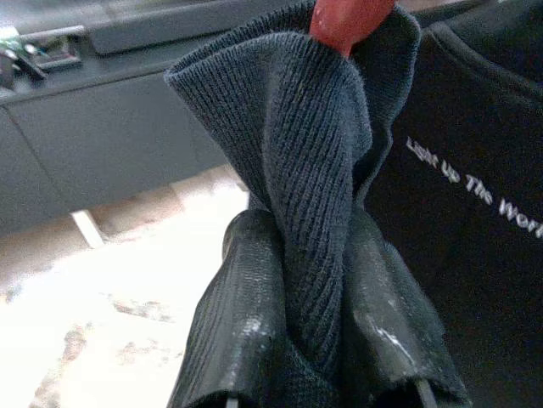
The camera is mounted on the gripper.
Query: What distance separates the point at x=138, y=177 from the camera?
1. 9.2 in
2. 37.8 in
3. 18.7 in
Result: 2
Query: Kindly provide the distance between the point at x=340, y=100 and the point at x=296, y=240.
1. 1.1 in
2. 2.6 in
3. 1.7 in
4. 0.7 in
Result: 1
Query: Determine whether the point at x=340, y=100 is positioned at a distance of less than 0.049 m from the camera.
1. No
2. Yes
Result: 1
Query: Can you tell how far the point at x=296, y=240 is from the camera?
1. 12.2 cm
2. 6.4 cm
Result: 2
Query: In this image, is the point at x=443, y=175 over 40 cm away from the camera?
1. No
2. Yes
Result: 1
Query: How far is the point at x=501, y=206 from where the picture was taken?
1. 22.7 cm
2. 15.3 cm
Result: 1
